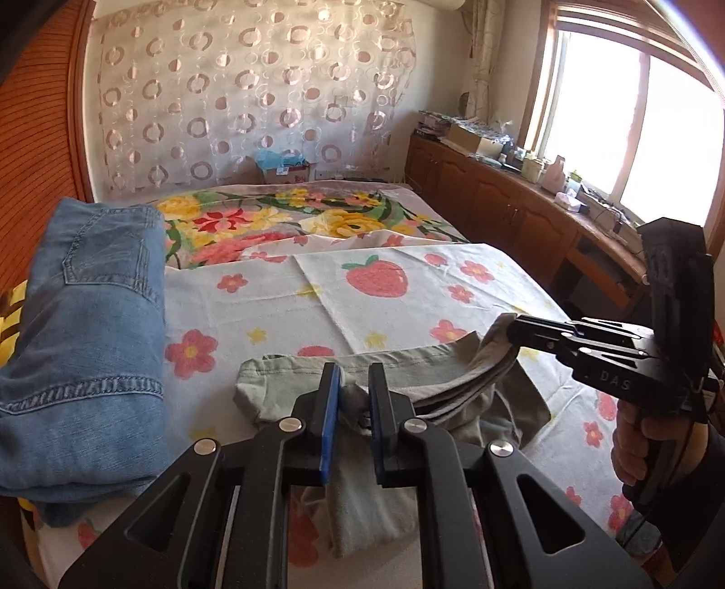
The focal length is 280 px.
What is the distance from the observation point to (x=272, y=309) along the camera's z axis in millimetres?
273

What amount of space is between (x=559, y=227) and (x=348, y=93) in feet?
5.185

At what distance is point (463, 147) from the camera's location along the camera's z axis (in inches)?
60.08

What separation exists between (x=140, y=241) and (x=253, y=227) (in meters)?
0.777

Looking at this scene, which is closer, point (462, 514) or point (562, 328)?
point (462, 514)

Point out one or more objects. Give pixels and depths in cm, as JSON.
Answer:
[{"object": "circle-patterned curtain", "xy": [254, 91], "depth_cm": 132.2}, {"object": "grey-green pants", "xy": [290, 376], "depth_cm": 20.1}]

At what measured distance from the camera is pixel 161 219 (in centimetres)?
23.2

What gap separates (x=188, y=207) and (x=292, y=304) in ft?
3.273

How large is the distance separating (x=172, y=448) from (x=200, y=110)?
6.359 ft

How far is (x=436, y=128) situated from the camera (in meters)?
1.734

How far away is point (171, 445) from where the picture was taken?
154 mm

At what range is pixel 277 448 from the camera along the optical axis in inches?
2.54

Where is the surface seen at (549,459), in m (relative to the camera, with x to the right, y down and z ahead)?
(0.169, 0.135, 0.172)

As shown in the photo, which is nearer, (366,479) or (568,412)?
(366,479)

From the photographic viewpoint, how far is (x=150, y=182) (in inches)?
55.52

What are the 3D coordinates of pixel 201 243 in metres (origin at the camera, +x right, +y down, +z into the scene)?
(-0.497, -0.199, 0.792)

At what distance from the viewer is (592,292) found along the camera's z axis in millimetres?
1177

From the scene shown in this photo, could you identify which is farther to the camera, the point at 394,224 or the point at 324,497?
the point at 394,224
